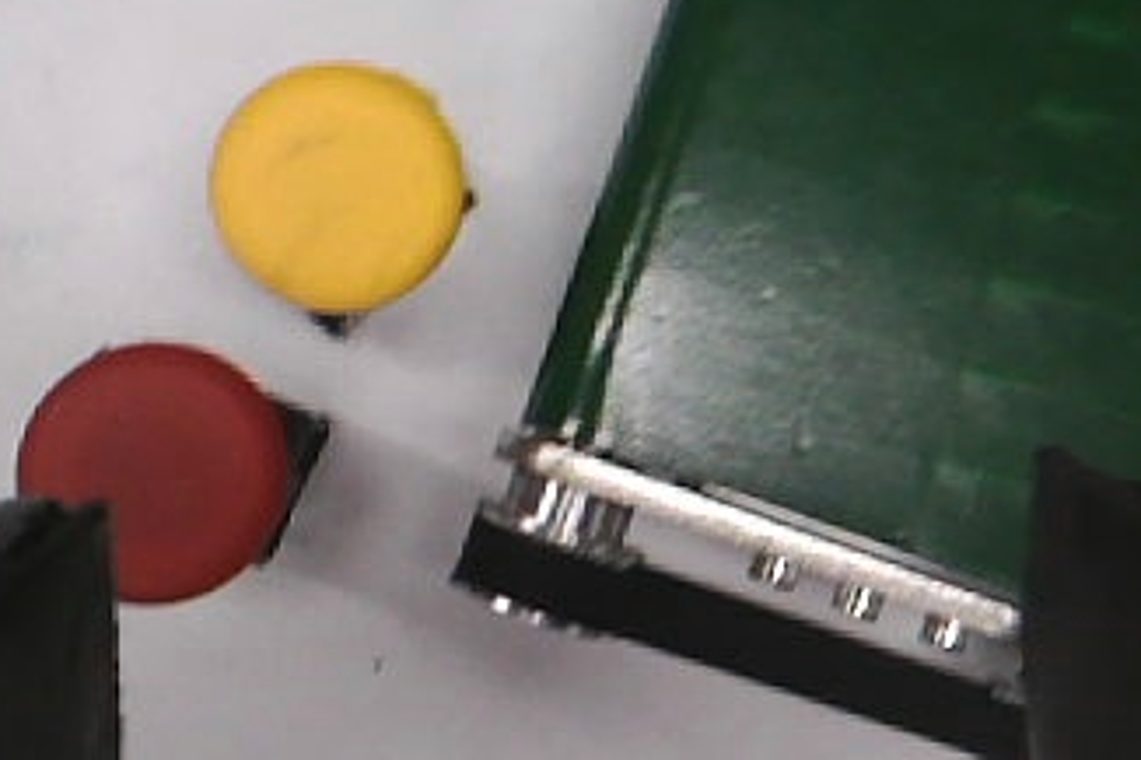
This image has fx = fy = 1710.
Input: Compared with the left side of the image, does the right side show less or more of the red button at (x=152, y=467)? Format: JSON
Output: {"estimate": "less"}
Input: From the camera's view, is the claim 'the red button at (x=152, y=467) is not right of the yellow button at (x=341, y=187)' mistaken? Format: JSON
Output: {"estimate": "no"}
